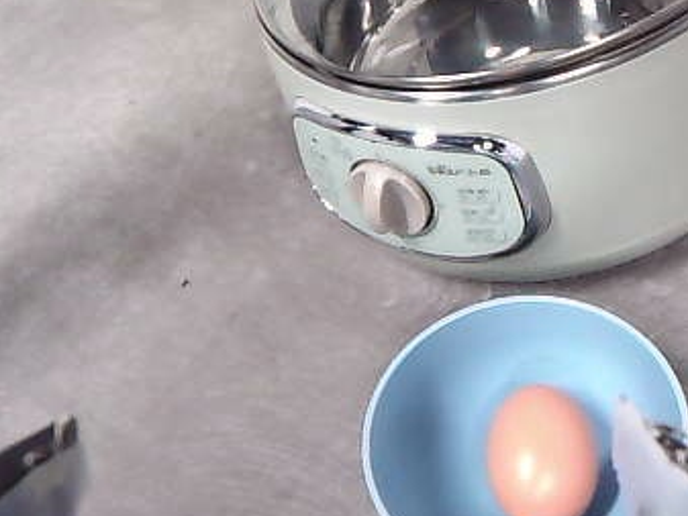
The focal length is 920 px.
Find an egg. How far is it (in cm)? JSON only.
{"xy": [544, 459], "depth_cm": 35.1}
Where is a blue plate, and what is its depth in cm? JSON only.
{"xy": [405, 451], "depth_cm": 37.1}
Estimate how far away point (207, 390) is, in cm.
46.5
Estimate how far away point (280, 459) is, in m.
0.429
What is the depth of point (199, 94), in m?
0.620
